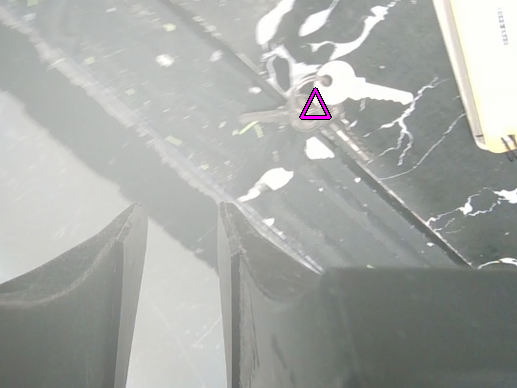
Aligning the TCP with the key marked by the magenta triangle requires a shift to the right.
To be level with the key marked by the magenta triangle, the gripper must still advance 7 centimeters.
